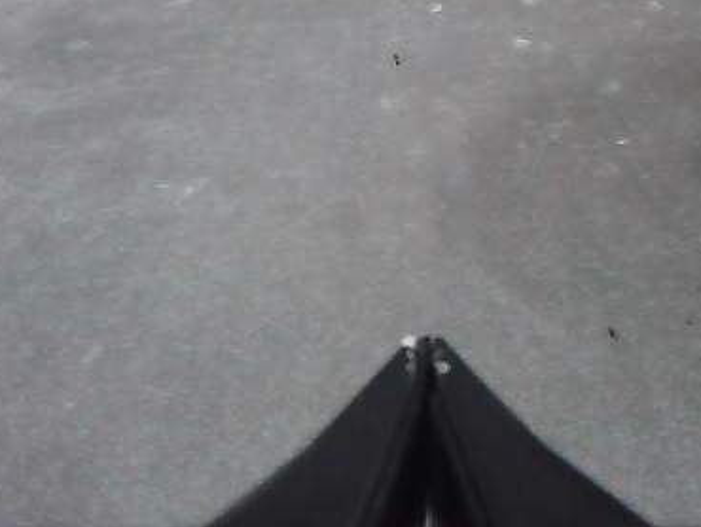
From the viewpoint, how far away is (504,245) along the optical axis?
0.35 metres

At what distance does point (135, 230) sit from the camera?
38.8 cm

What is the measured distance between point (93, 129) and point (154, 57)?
9.2 cm

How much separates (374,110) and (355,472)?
0.38 metres

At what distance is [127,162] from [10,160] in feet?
0.21

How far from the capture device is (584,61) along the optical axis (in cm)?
47.7

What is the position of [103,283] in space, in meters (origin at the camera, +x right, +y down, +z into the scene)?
(-0.099, 0.007, 0.360)

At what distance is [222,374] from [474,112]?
20.8 cm

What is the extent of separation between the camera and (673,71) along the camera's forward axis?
17.87 inches

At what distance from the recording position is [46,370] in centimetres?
32.3

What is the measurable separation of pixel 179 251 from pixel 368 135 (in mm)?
118

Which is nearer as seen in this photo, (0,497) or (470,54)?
(0,497)

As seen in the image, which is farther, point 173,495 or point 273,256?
point 273,256

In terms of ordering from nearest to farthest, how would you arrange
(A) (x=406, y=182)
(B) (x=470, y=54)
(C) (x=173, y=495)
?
(C) (x=173, y=495) → (A) (x=406, y=182) → (B) (x=470, y=54)

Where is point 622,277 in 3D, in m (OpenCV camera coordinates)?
(0.104, 0.006, 0.325)

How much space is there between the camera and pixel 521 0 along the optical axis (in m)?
0.56

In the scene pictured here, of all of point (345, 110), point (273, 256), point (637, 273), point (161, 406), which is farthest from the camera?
point (345, 110)

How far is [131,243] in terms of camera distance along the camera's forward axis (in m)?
0.38

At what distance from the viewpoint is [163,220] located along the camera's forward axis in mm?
392

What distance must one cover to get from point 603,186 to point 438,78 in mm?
141

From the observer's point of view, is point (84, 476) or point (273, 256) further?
point (273, 256)

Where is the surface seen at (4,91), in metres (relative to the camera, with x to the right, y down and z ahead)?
(-0.204, -0.102, 0.525)

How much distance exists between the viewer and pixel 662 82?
0.45m
